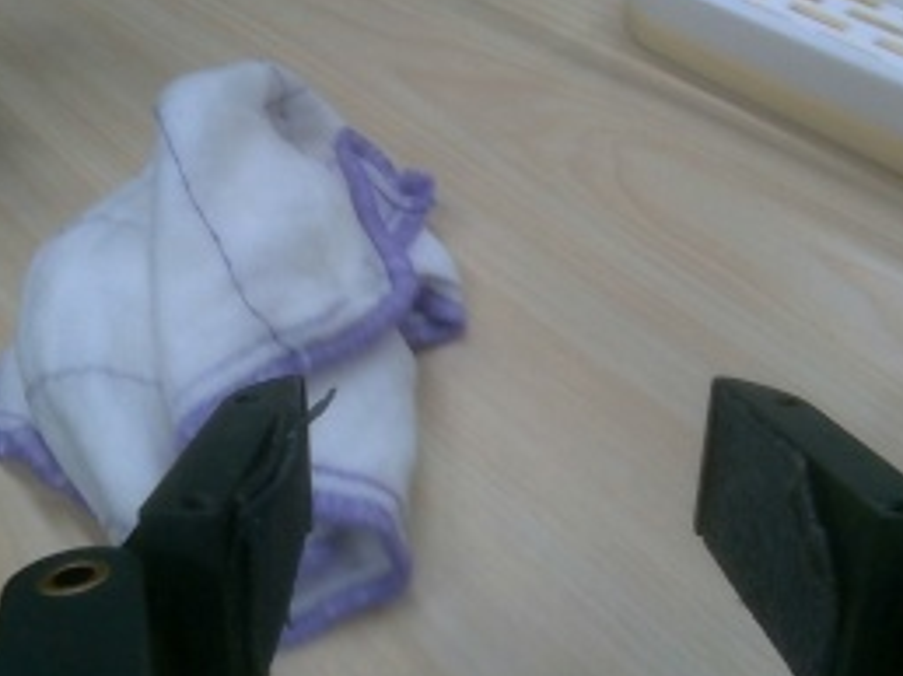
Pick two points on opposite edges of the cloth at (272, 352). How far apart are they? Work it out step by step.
Actual size ≈ 9.5 cm
Edges: (63, 229), (419, 438)
Size in the image = √((419 - 63)² + (438 - 229)²) = 413 px
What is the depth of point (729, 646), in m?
0.152
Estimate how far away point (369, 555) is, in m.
0.160
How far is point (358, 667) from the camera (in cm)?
15.5
